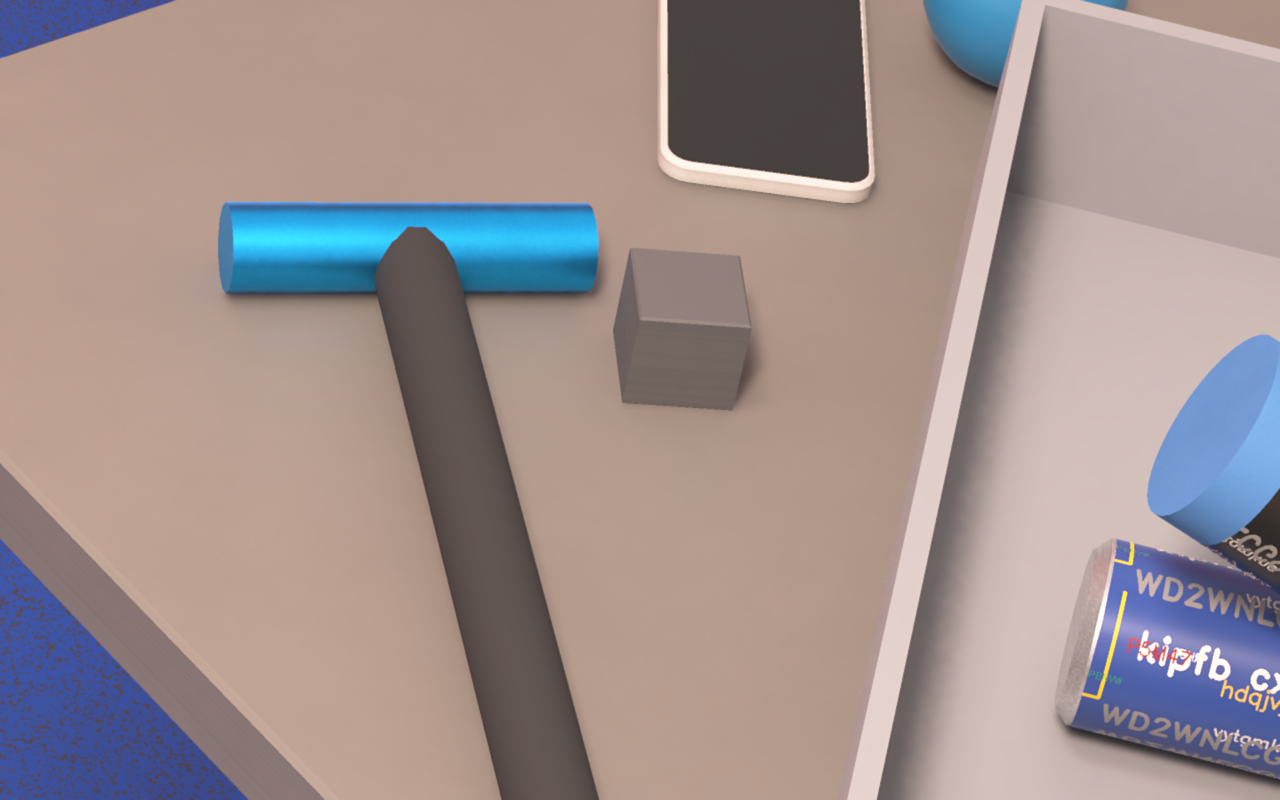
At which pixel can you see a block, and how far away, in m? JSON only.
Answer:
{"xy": [681, 329], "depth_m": 1.363}

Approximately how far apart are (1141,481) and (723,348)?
13.1cm

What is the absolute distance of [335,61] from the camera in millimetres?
1485

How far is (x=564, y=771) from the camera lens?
1.223 meters

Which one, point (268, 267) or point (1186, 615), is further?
point (268, 267)

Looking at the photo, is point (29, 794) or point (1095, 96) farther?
point (29, 794)

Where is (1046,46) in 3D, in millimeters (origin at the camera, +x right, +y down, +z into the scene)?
(126, -109, 1450)

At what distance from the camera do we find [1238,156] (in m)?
1.462

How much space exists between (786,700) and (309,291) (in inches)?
7.97

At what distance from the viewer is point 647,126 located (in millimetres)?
1486

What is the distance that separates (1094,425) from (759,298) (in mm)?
110

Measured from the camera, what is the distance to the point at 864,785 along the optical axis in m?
1.166

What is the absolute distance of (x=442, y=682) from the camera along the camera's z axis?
1278 millimetres

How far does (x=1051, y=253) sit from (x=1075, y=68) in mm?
59

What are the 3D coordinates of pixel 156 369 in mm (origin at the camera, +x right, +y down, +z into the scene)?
(-140, -9, 1358)

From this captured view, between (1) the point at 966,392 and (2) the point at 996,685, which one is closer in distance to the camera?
(2) the point at 996,685

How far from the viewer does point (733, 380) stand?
1.378m

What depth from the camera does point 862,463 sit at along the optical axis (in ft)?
4.520
